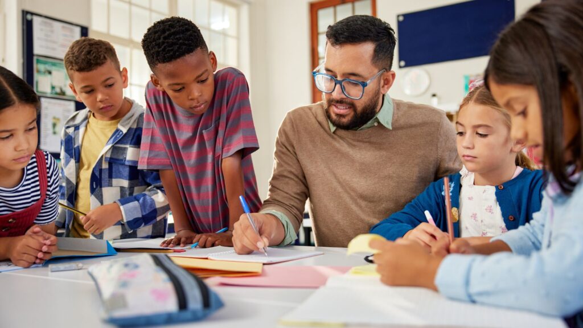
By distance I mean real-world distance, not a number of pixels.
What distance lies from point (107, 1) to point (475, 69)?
3.58m

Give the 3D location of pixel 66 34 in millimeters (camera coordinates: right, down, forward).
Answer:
(-1690, -972, 3701)

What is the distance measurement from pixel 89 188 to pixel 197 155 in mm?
546

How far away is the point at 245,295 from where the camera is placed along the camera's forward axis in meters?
0.74

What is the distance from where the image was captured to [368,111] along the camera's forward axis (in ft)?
5.17

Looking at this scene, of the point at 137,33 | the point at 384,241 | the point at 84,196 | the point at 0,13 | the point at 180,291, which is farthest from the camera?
the point at 137,33

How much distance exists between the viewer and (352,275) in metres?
0.79

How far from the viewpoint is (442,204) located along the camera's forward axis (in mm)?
1355

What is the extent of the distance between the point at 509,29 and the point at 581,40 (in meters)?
0.12

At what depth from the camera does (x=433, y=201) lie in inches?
53.7

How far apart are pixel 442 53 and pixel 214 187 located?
4.19 meters

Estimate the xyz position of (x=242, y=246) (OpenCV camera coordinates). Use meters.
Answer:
(-0.11, 0.19, 1.15)

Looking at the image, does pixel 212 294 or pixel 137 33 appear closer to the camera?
pixel 212 294

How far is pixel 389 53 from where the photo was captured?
1.62 m

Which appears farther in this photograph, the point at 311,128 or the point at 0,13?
the point at 0,13

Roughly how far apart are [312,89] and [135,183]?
13.9ft

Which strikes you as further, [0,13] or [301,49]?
[301,49]

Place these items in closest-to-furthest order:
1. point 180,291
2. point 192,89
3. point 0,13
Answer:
1. point 180,291
2. point 192,89
3. point 0,13

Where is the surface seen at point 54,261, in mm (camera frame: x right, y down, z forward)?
(-567, 234, 1182)

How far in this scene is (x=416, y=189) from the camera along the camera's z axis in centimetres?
157

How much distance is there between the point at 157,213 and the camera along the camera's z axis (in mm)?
1741

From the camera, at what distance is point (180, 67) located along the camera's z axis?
4.64ft

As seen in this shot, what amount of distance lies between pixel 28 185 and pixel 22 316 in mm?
762
